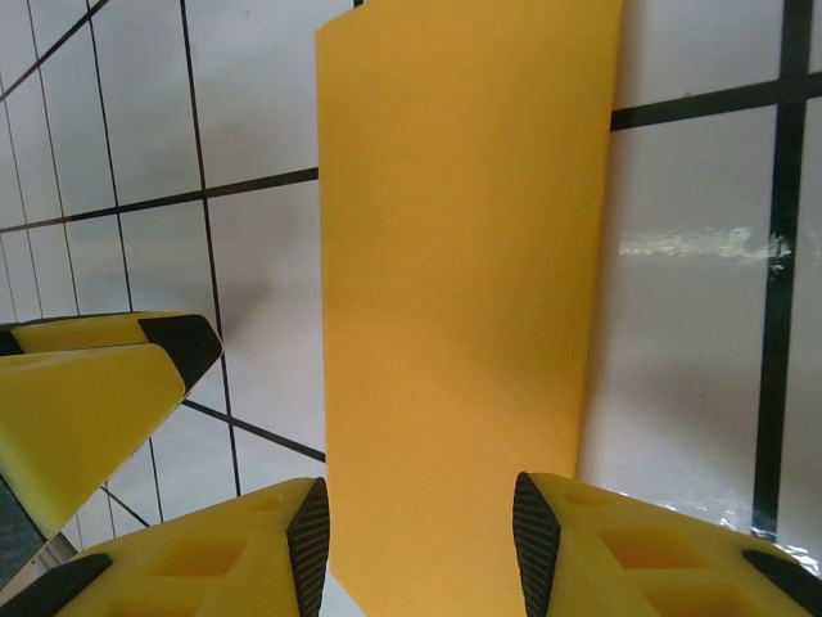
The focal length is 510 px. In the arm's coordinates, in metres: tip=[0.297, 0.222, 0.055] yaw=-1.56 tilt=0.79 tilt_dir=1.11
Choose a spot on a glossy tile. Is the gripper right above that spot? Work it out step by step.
Glossy tile: at (266, 230)
Going straight down, the gripper lands at: (536, 434)
Error right in the image ≈ -0.108 m
Error up in the image ≈ 0.053 m
Image right, in the arm's axes = (cos(yaw), sin(yaw)) = (cos(-1.56), sin(-1.56)) = (0.011, -1.000)
Image up, in the arm's axes = (-sin(yaw), cos(yaw)) = (1.000, 0.011)
Move = error right · image right + error up · image up = -0.108 · (0.011, -1.000) + 0.053 · (1.000, 0.011) = (0.052, 0.109) m
Goal = tip + move = (0.297, 0.222) + (0.052, 0.109) = (0.349, 0.331) m
Length of the move = √(0.052² + 0.109²) = 0.121 m
Lined up (within 0.02 m)? 0.121 ≥ 0.02, so no
